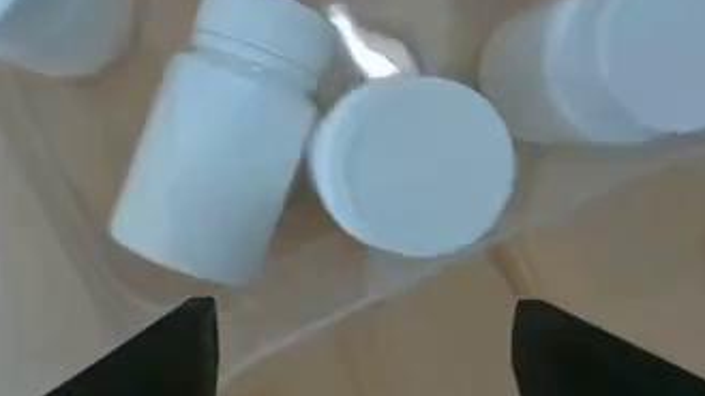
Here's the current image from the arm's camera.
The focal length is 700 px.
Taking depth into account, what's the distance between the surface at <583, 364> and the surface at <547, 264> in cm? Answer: about 15.4 centimetres
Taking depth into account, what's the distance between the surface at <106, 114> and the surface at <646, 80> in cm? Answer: about 14.8 centimetres
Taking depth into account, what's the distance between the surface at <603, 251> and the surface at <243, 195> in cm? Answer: about 13.0 centimetres
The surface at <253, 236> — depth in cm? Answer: about 17.1 centimetres
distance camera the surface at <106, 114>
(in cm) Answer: about 20.7 centimetres
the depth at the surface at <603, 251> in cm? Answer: about 23.5 centimetres
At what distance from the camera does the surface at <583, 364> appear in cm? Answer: about 8.4 centimetres
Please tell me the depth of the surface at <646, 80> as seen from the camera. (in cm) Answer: about 13.9 centimetres
